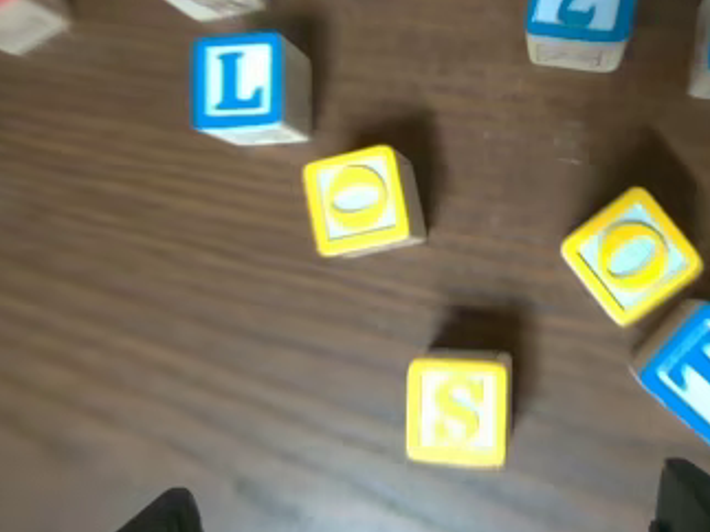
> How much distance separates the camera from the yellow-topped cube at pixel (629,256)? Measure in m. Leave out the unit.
0.204
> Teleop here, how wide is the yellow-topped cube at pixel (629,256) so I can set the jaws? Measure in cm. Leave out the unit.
3.0
